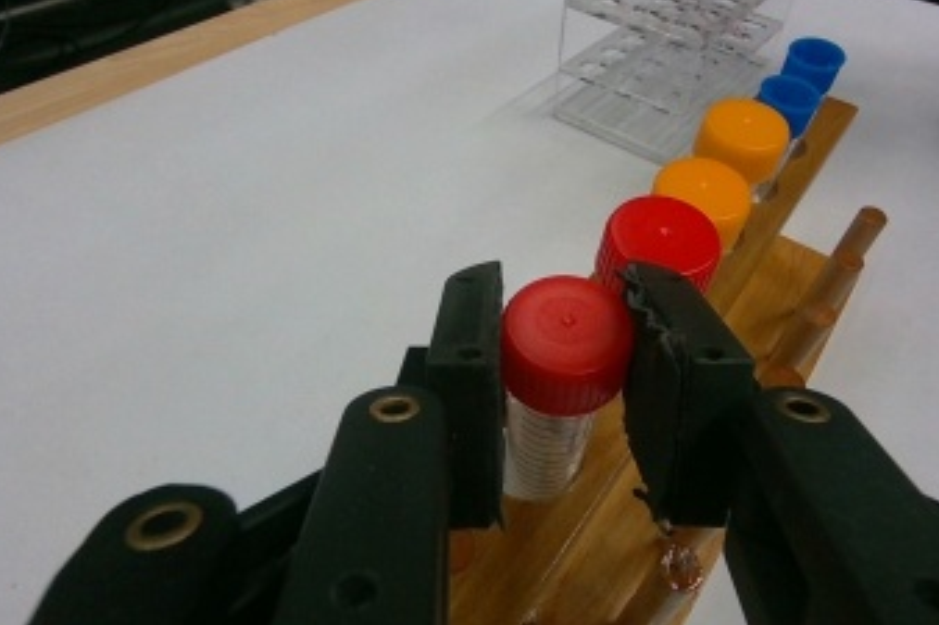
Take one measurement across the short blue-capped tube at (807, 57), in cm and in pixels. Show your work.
True size ≈ 1.7 cm
Edges: (788, 48), (838, 73)
Size in the image = √((838 − 788)² + (73 − 48)²) = 56 px
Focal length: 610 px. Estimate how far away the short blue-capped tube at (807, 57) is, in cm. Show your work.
Depth = focal length × true size / size in the image = 610 × 1.7 / 56 = 18.5 cm
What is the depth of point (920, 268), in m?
0.295
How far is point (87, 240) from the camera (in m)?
0.289
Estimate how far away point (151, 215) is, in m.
0.302
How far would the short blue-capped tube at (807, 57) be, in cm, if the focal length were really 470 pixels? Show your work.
Depth = focal length × true size / size in the image = 470 × 1.7 / 56 = 14.3 cm
